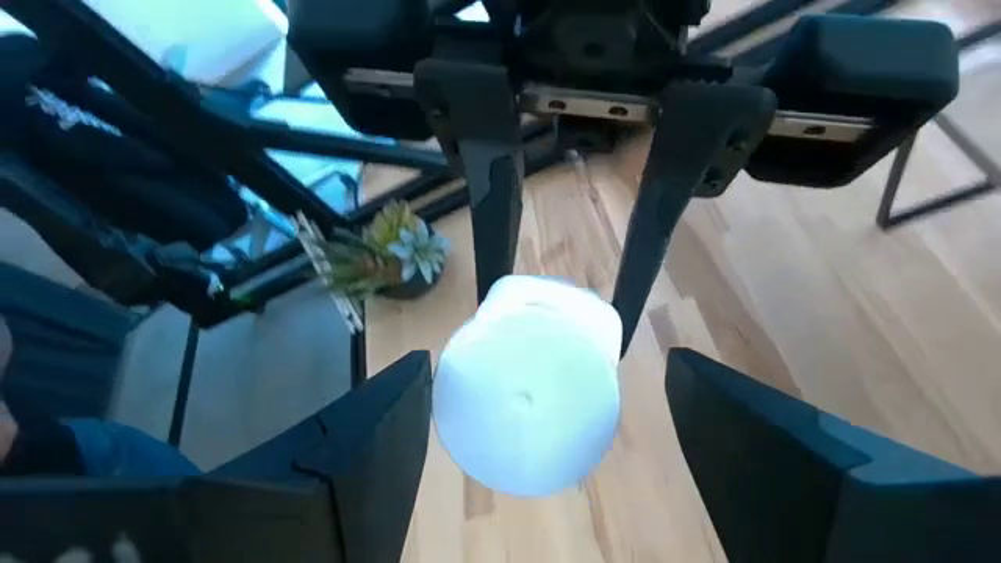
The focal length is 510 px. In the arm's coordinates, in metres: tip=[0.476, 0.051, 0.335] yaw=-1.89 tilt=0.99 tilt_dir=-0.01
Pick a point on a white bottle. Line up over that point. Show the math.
White bottle: at (526, 374)
Going straight down, the gripper lands at: (560, 368)
Error right in the picture: about -0.005 m
Error up in the picture: about -0.004 m
Picture right, in the arm's axes = (cos(yaw), sin(yaw)) = (cos(-1.89), sin(-1.89)) = (-0.314, -0.949)
Picture up, in the arm's axes = (-sin(yaw), cos(yaw)) = (0.949, -0.314)
Move = error right * picture right + error up * picture up = -0.005 * (-0.314, -0.949) + (-0.004) * (0.949, -0.314) = (-0.002, 0.006) m
New position = tip + move = (0.476, 0.051) + (-0.002, 0.006) = (0.474, 0.057) m
Distance to move = sqrt((-0.002)^2 + 0.006^2) = 0.006 m
Lined up to begin with (within 0.02 m)? 0.006 < 0.02, so yes
